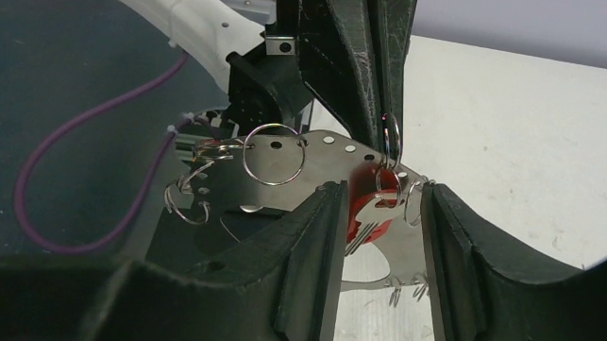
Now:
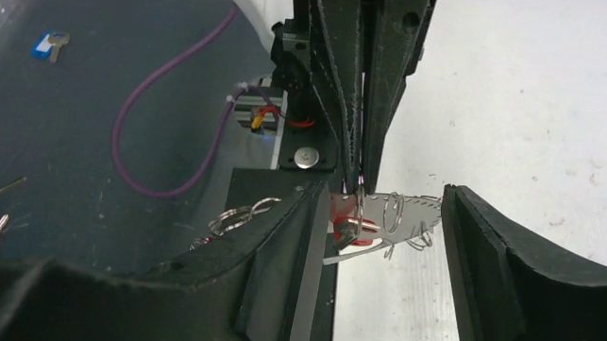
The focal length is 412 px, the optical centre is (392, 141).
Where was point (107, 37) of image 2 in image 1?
[35, 49]
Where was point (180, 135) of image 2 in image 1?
[106, 165]
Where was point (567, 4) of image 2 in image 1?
[529, 69]
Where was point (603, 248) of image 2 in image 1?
hidden
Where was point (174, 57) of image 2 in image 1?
[113, 78]
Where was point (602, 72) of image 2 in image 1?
[563, 136]
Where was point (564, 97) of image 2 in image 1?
[527, 158]
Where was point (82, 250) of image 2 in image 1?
out of view
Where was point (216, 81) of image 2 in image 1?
[158, 109]
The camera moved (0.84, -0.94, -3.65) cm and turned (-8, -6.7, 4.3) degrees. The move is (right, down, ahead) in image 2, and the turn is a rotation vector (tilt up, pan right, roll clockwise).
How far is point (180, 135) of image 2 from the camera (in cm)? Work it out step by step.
Same point in image 1: (106, 165)
Lens distortion: small
Without the rotation = (106, 165) rotated by (8, 6.7, -4.3) degrees = (173, 126)
Parallax in y = 126 - 135 = -9 px, too small to triangulate
Estimated depth ~ 51.7 cm
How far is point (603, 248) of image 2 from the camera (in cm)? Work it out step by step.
Same point in image 1: hidden, so can't triangulate
Estimated depth ~ 47.9 cm
